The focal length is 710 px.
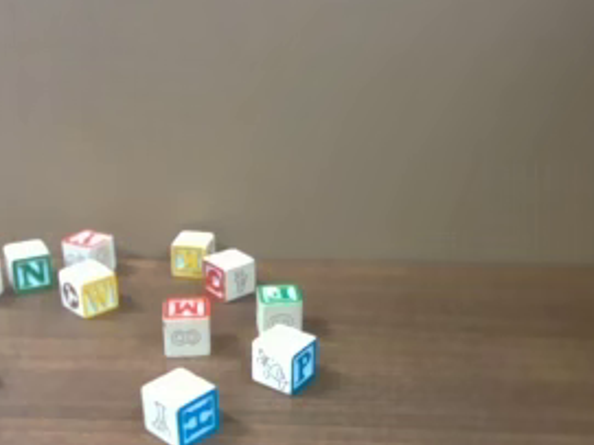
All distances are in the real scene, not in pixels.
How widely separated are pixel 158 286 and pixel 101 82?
170 mm

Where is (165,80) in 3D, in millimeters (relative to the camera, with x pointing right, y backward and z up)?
(-105, -589, 114)

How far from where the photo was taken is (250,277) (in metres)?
0.57

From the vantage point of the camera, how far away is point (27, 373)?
461mm

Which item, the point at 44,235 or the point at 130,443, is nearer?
the point at 130,443

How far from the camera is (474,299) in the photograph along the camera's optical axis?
0.57 meters

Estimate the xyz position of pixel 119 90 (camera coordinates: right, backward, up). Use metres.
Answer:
(-0.142, -0.592, 0.105)

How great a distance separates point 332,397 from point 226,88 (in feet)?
0.91

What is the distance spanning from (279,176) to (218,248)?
86 millimetres

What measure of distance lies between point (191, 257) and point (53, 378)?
0.548ft

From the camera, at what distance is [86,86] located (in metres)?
0.59

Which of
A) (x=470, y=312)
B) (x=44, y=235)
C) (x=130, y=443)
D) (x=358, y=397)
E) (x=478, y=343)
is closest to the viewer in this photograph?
(x=130, y=443)

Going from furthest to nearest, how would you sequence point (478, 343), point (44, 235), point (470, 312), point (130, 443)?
point (44, 235) > point (470, 312) > point (478, 343) > point (130, 443)

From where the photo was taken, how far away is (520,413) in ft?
1.41

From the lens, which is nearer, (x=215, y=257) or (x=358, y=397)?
(x=358, y=397)

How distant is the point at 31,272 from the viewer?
568 millimetres

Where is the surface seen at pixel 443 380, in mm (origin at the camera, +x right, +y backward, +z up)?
(98, -462, -105)

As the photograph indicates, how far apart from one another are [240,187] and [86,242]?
0.13m

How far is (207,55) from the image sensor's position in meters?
0.58

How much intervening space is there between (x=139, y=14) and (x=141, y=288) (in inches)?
8.46

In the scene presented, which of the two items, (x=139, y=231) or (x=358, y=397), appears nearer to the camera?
(x=358, y=397)

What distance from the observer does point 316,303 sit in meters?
0.56

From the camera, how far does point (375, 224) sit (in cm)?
63.4
